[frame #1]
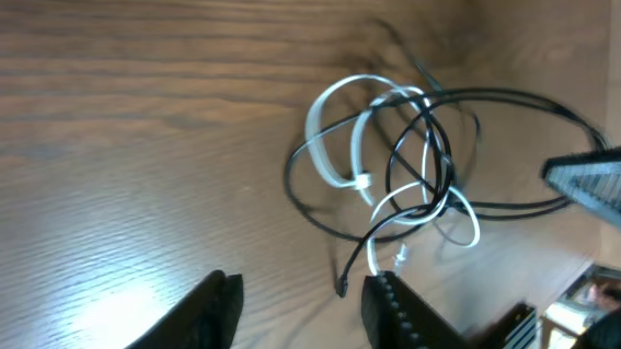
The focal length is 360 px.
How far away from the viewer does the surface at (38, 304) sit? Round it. That's 8 in.
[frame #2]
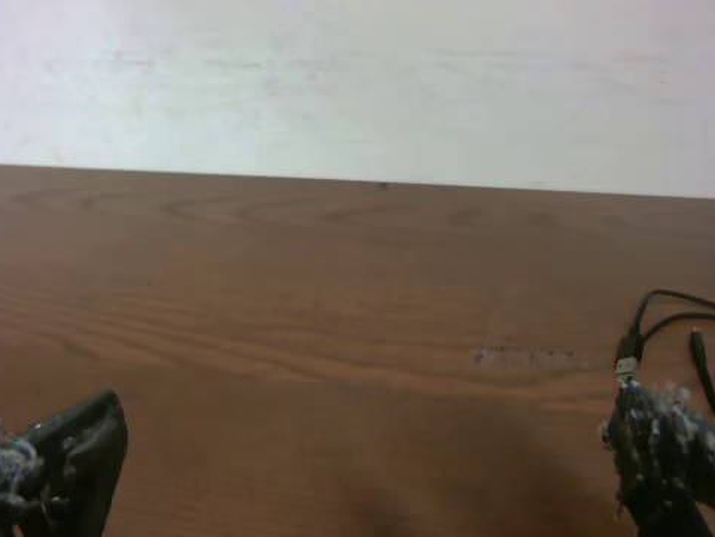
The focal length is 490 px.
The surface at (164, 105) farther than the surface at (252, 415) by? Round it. That's about 12 in.
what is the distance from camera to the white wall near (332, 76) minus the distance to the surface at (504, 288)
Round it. The white wall near (332, 76) is 6 in farther back.
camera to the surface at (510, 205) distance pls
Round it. The surface at (510, 205) sits about 22 in away.
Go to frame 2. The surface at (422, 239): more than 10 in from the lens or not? Yes
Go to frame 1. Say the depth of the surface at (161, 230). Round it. Close to 10 in.
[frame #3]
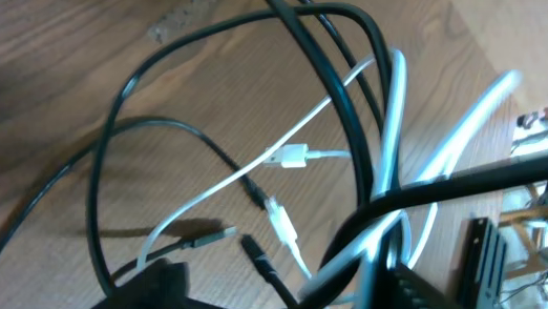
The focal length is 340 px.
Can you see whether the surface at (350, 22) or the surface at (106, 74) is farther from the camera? The surface at (350, 22), I'd say.
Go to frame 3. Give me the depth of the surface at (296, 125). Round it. Somewhere near 13 in.
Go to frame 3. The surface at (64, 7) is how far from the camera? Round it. The depth is 9 in.
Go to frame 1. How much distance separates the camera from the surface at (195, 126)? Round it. Around 10 in.
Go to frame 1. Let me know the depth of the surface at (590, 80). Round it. Looks like 26 in.
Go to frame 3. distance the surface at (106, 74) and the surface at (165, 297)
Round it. ~8 in
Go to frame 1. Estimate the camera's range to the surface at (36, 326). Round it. Depth: 8 in.
